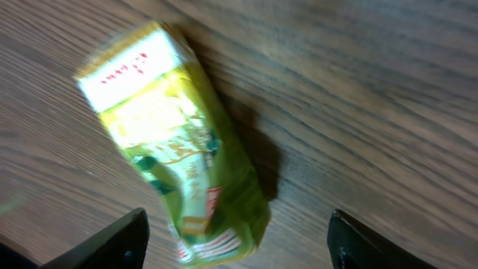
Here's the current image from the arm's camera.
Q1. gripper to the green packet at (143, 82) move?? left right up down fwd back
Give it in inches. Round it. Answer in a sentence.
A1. I can touch the green packet with my fingertips by moving 2 in left, 2 in up and 1 in forward.

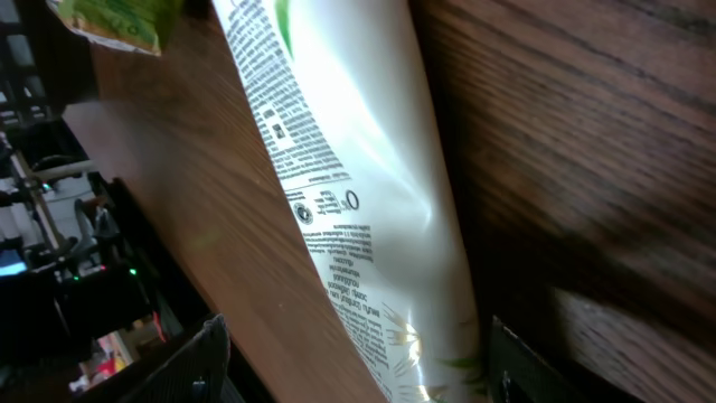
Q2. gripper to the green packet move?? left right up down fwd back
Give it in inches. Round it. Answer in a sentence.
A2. I can touch the green packet with my fingertips by moving 4 in left, 3 in up and 4 in forward.

